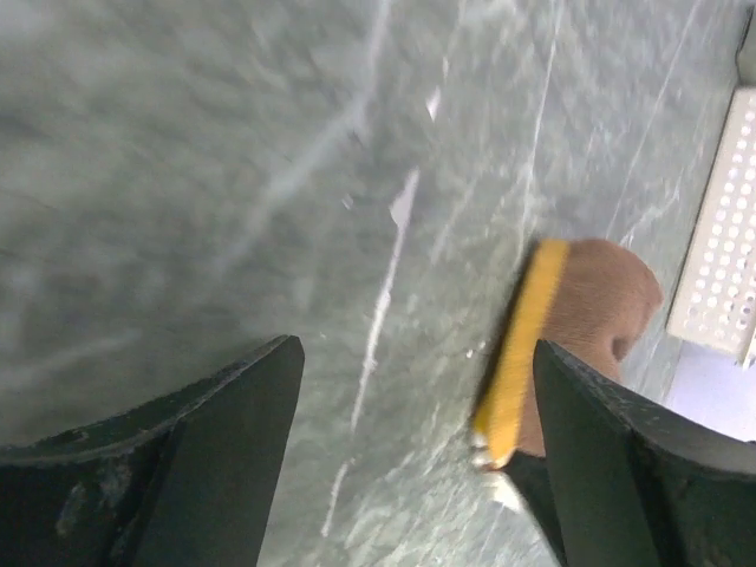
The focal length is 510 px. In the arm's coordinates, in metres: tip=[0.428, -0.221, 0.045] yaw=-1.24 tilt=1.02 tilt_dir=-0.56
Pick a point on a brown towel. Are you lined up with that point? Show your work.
Brown towel: at (605, 295)
Going straight down, the gripper lands at: (333, 316)
Gap right in the picture ≈ 0.131 m
Gap up in the picture ≈ -0.019 m (as if seen from straight overhead; perspective puts the point's pixel above the landing spot)
Picture right, in the arm's axes = (cos(yaw), sin(yaw)) = (cos(-1.24), sin(-1.24)) = (0.325, -0.946)
Picture up, in the arm's axes = (-sin(yaw), cos(yaw)) = (0.946, 0.325)
Move = gap right × picture right + gap up × picture up = 0.131 × (0.325, -0.946) + (-0.019) × (0.946, 0.325) = (0.025, -0.130) m
New position = tip + move = (0.428, -0.221) + (0.025, -0.130) = (0.453, -0.351) m
Distance to move = √(0.025² + (-0.130)²) = 0.132 m
Lined up (within 0.02 m)? 0.132 ≥ 0.02, so no
